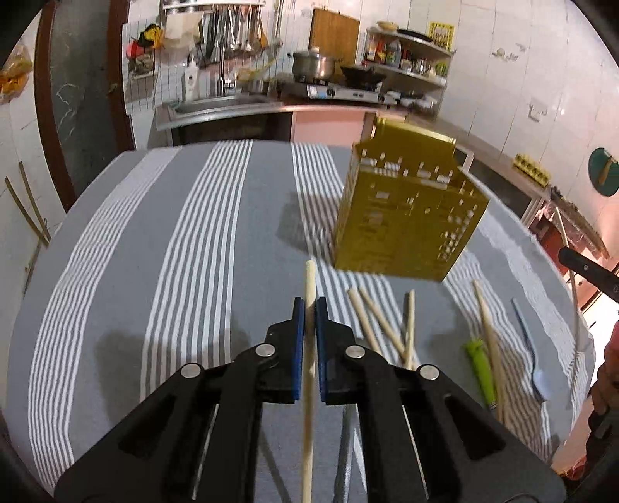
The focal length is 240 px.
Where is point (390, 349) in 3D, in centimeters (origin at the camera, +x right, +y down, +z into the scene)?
(8.0, 10.2, 21.2)

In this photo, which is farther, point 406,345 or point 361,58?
point 361,58

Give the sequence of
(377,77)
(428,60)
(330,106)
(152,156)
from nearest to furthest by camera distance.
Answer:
(152,156)
(330,106)
(377,77)
(428,60)

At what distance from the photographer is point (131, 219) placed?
0.296 meters

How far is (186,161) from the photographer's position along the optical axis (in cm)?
43.8

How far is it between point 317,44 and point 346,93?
580 millimetres

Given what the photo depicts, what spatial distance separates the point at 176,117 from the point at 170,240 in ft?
2.624

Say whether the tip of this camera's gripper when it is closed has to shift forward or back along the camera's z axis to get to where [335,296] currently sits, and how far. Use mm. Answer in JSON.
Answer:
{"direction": "forward", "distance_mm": 123}

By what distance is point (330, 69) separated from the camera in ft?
3.520

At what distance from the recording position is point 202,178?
0.390 metres

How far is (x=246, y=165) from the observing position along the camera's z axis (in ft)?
1.454

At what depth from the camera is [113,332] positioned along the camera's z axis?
0.175 meters

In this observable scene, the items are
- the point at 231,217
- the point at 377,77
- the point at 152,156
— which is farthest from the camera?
the point at 377,77

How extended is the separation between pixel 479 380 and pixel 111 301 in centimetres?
42.3

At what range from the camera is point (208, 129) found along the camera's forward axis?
2.886ft

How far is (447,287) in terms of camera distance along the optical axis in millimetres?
278

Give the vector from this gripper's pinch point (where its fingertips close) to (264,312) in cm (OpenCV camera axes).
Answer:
(-4.4, 3.0, 9.8)

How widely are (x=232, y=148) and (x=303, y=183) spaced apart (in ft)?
0.694

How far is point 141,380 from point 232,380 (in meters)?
0.178

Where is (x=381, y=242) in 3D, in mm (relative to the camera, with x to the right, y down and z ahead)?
(76, -4, 248)

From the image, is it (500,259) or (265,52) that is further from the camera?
(265,52)

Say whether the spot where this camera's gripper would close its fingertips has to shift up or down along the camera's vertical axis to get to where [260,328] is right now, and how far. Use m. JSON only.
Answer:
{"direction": "down", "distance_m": 0.043}

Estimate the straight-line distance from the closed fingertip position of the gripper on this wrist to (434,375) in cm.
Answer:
8.1

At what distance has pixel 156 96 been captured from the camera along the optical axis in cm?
95.9

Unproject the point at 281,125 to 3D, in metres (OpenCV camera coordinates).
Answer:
(-0.136, -0.598, 1.064)

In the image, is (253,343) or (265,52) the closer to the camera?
(253,343)

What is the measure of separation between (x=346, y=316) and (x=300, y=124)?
108.1 centimetres
